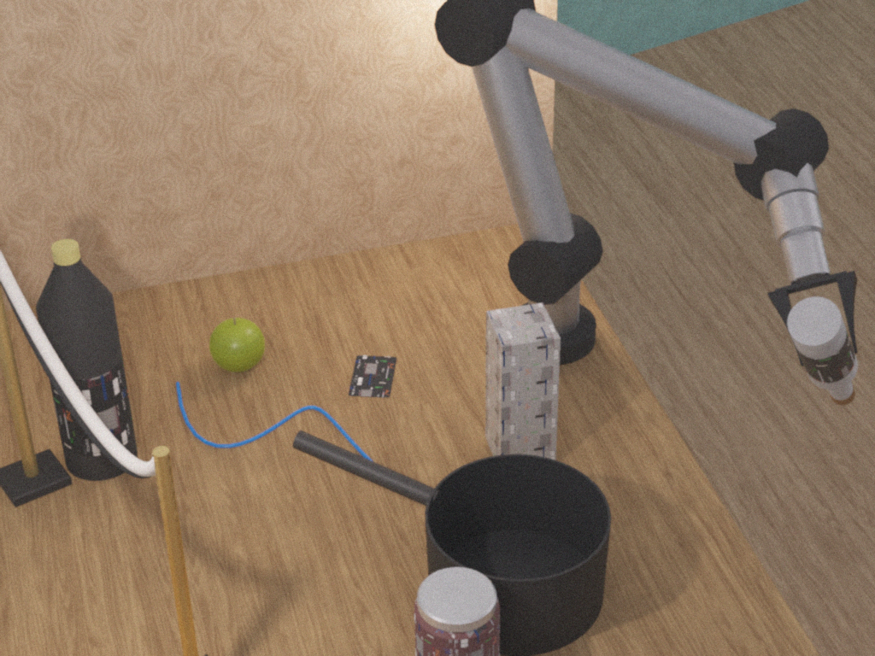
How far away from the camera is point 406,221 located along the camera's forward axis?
2.40m

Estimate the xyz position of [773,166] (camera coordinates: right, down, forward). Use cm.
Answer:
(41.6, -19.9, 205.9)

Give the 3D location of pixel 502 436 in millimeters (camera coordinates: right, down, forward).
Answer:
(77, 129, 1974)

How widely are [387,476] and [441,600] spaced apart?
0.699 ft

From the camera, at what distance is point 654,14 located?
4819 millimetres

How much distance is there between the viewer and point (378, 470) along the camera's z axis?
5.997ft

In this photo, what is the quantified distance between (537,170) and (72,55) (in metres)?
0.61

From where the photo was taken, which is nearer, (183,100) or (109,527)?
(109,527)

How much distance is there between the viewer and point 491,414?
200.7cm

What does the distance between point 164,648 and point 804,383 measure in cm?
212.0

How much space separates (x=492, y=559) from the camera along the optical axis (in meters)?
1.89

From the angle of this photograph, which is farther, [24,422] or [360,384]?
[360,384]

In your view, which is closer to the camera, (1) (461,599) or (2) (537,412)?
(1) (461,599)

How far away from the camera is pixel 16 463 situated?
201.5cm

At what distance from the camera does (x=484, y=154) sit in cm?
237.3

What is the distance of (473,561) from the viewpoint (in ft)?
6.18

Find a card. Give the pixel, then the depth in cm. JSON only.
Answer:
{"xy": [372, 376], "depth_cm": 216.7}

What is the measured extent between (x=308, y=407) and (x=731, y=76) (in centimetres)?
292.1

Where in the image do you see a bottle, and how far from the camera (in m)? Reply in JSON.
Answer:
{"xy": [825, 347], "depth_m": 1.867}
